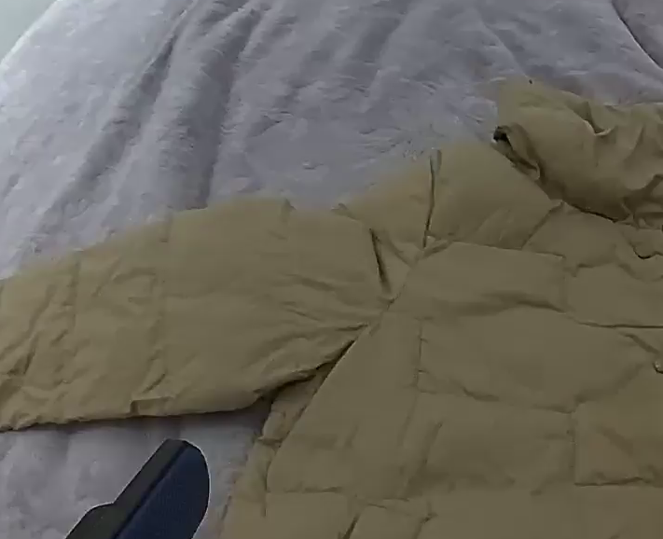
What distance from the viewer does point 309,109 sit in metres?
0.564

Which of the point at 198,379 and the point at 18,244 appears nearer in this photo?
the point at 198,379

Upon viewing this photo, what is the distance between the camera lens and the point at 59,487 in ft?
1.256

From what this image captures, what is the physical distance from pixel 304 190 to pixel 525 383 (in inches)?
10.14

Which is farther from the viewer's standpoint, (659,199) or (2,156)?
(2,156)

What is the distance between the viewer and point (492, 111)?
1.721ft

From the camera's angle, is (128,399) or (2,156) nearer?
(128,399)

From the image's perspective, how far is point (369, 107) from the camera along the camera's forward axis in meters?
0.552

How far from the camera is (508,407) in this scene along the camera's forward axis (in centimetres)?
33.8

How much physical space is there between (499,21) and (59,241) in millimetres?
537

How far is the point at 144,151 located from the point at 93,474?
0.313 m

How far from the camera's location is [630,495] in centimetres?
28.0

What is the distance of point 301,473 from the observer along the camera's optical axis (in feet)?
1.120

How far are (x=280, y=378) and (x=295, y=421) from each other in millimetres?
30

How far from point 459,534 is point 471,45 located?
1.657 ft

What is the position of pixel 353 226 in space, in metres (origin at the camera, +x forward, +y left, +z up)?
(0.442, -0.017, 0.033)

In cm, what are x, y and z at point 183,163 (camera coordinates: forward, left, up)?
(53.2, 14.3, 9.9)

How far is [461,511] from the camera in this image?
0.300 meters

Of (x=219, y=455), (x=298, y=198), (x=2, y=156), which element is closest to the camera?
(x=219, y=455)

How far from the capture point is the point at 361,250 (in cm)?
42.7

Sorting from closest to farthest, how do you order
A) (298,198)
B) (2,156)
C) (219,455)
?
(219,455) < (298,198) < (2,156)

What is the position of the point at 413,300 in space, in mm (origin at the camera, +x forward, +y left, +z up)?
(398, -57, -22)

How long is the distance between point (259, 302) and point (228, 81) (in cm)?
31.8
